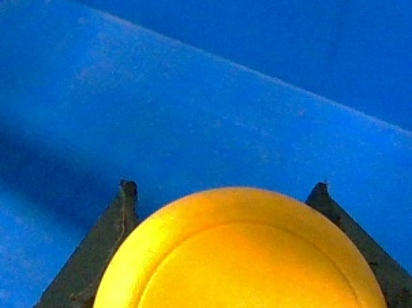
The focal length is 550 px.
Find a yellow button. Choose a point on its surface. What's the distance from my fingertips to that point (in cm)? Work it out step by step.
Where the fingertips would meet: pixel (217, 210), depth ≈ 10.1 cm
Yellow button: pixel (244, 304), depth ≈ 6.7 cm
Ahead = object depth - fingertip depth = 6.7 - 10.1 = -3.4 cm
Right of the fingertips ≈ 0.0 cm
Down from the fingertips ≈ 0.4 cm
Distance = sqrt(ahead^2 + right^2 + down^2) = sqrt((-3.4)^2 + 0.0^2 + 0.4^2) = 3.4 cm
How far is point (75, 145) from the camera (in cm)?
36.9
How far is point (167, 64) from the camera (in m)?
0.393
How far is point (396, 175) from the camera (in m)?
0.329
